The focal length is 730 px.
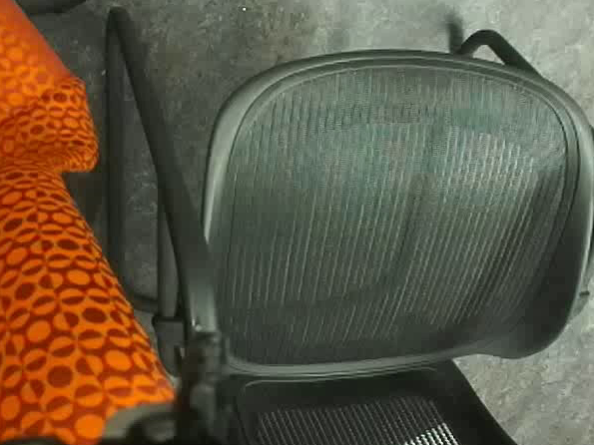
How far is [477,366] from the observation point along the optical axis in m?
1.683

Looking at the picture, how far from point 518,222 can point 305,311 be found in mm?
283

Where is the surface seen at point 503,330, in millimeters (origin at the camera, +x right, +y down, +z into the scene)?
(287, 152, 1020)

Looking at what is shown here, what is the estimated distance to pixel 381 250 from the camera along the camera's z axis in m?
0.890

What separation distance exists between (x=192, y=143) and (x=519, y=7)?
0.596 m

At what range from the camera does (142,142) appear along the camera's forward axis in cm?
116.4

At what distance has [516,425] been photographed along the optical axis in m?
1.836

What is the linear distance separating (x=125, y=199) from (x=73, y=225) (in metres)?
0.727

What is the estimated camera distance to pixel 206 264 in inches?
24.80

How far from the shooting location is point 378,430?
0.954m

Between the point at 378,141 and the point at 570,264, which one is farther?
the point at 570,264

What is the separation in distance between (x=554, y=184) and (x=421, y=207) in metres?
0.164

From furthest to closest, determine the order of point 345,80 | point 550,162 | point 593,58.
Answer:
1. point 593,58
2. point 550,162
3. point 345,80

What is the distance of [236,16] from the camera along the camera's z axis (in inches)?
44.77

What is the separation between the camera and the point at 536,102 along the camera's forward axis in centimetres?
83.6

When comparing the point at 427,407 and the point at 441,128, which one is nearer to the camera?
the point at 441,128

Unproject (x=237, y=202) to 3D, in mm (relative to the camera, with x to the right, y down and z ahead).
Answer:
(-64, -21, 780)

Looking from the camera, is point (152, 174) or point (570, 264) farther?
point (152, 174)

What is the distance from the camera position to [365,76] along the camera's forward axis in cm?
78.0

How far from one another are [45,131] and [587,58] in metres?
1.047

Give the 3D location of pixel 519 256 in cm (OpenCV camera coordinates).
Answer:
(28.3, 4.5, 93.9)

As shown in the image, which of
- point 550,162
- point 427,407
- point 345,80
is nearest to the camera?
point 345,80

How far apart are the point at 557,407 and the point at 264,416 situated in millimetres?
1131
